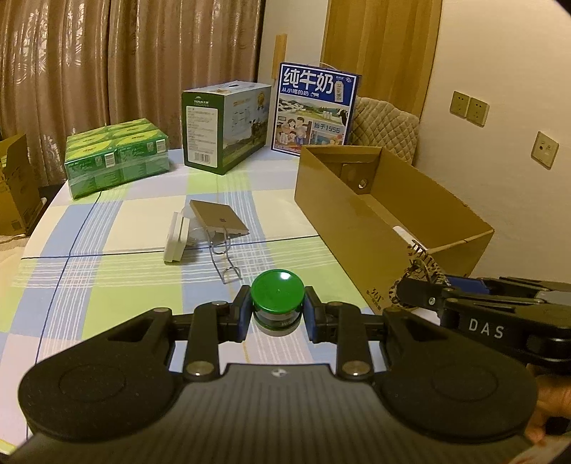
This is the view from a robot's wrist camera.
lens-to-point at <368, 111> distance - 0.809 metres
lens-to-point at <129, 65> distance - 1.100 metres
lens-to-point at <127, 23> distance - 0.935 metres
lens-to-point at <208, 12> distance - 1.065 metres
